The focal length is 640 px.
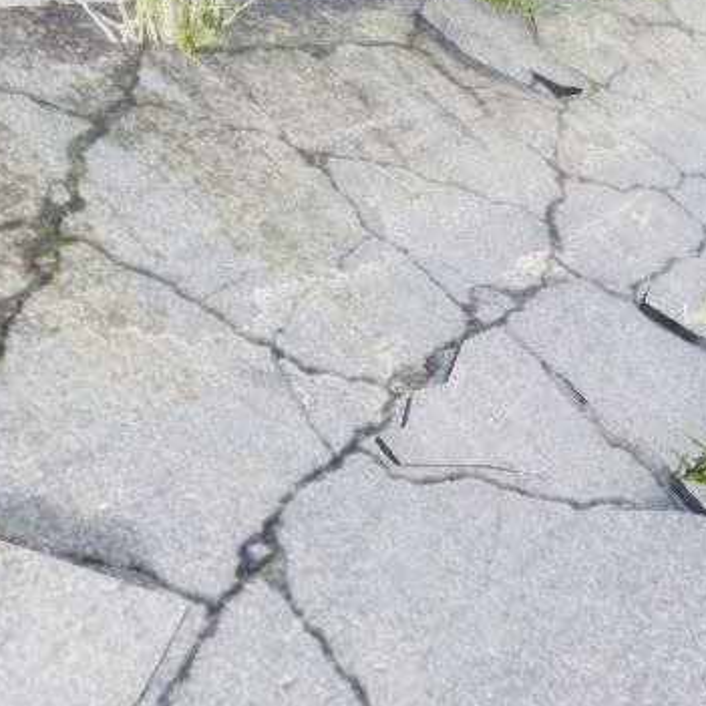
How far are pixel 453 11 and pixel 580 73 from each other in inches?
24.7

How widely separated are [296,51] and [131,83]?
58 centimetres

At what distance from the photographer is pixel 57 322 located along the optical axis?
136 cm

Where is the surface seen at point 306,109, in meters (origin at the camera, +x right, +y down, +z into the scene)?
(-0.13, -0.70, 2.06)

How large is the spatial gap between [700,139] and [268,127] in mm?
1856

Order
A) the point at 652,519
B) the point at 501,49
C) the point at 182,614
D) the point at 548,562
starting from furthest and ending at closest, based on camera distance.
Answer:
the point at 501,49 > the point at 652,519 > the point at 548,562 > the point at 182,614

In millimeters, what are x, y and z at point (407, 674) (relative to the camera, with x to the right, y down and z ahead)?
(98, 580, 1078)

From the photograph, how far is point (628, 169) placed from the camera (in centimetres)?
241

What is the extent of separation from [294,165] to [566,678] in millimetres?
1463

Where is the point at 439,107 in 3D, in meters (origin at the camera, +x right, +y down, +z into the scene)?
(0.30, -0.80, 2.29)

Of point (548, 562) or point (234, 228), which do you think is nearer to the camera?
point (548, 562)

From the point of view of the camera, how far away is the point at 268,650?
1.05 meters

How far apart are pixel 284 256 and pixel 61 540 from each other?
853 mm

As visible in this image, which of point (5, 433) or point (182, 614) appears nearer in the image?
point (182, 614)

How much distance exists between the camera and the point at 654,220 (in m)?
2.25

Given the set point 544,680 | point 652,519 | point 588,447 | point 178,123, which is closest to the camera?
point 544,680

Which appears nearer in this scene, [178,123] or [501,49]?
[178,123]

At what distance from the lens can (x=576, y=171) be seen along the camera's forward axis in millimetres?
2292

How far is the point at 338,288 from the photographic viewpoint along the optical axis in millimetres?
1636

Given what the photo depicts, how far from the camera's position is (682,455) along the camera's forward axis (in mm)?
1543

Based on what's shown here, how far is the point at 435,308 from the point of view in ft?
5.53

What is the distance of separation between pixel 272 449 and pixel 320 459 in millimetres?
100

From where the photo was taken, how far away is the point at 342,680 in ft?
3.43
